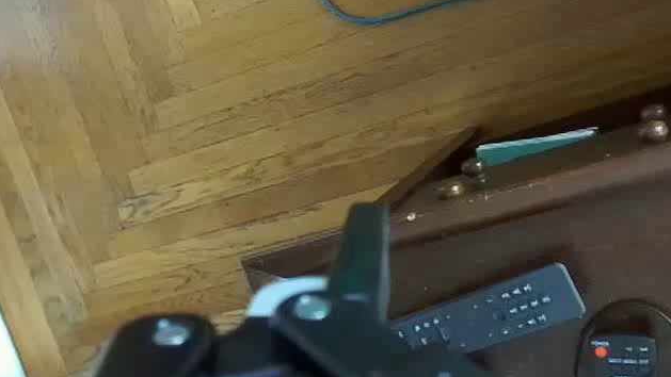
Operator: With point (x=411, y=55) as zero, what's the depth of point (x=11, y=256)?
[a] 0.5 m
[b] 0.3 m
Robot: a
